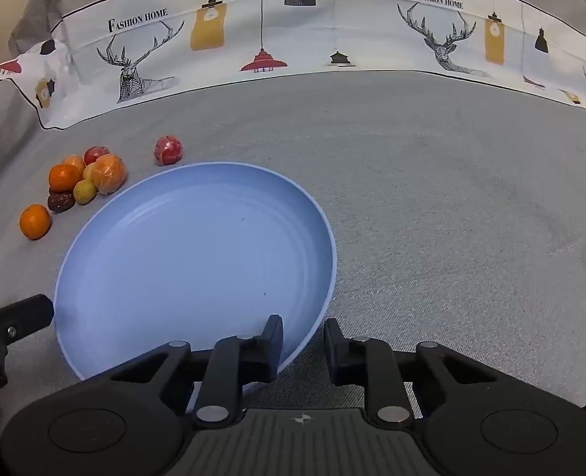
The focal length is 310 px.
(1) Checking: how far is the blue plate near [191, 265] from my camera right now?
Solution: 18.3 cm
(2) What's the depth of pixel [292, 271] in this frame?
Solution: 17.1 cm
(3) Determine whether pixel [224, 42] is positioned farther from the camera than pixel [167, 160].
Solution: yes
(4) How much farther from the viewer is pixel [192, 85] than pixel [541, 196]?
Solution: 21.6 cm
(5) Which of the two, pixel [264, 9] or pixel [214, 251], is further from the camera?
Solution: pixel [264, 9]
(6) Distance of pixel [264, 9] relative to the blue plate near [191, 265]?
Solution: 50.8 cm
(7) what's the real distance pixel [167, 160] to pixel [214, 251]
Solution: 16.4 cm
